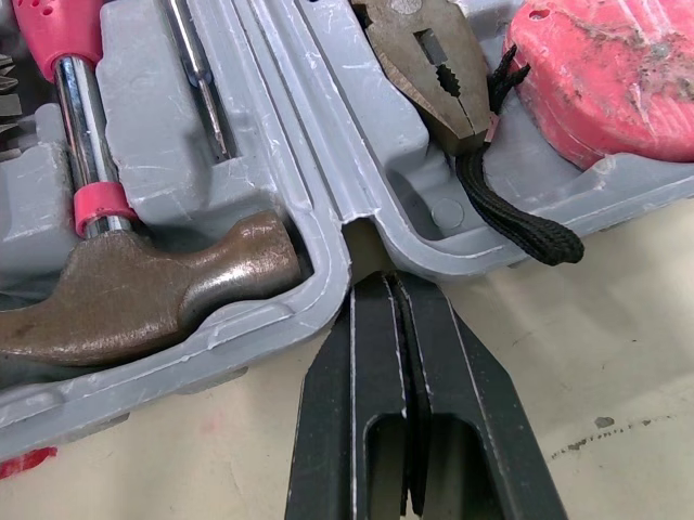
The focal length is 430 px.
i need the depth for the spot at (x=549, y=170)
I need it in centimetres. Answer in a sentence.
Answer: Along the camera's viewing axis, the spot at (x=549, y=170) is 10.3 cm out.
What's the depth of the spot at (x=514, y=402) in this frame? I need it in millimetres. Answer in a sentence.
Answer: From the lens, the spot at (x=514, y=402) is about 61 mm away.
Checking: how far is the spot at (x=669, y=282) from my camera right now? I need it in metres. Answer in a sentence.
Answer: The depth of the spot at (x=669, y=282) is 0.097 m.
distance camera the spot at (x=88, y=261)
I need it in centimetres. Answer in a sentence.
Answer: In camera coordinates, the spot at (x=88, y=261) has a depth of 8.6 cm.
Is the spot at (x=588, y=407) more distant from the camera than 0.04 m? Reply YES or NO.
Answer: YES
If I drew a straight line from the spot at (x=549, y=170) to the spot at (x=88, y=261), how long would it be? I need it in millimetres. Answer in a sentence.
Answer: The straight-line distance between the spot at (x=549, y=170) and the spot at (x=88, y=261) is 106 mm.
